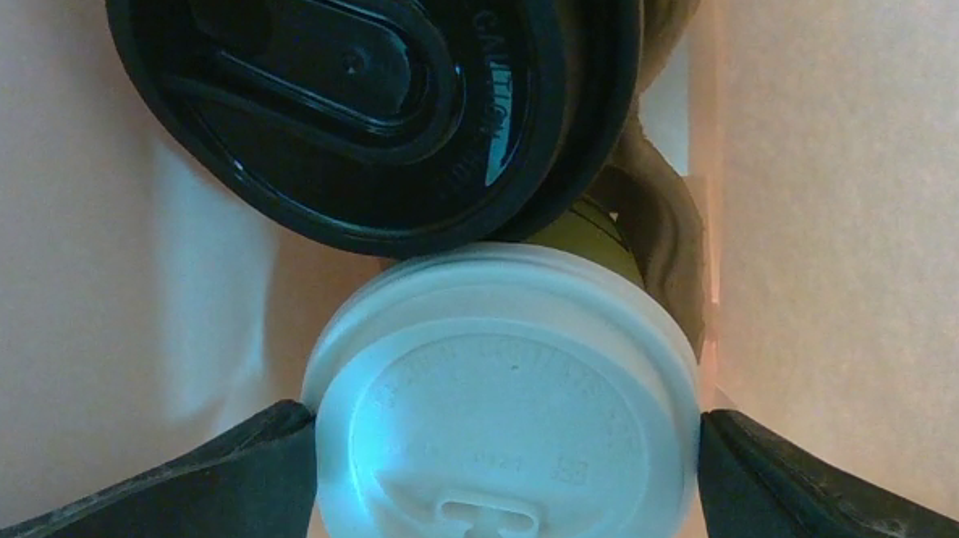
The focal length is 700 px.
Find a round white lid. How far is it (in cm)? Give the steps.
Position in the image: (498, 391)
Endpoints: (316, 437), (697, 437)
Span in pixels = 697 - 316 = 381 px
Physical span: about 6.8 cm
Distance = focal length * physical span / span in pixels = 700 * 6.8 / 381 = 12.5 cm
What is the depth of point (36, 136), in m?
0.16
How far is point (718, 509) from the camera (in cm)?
13.1
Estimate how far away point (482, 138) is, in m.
0.10
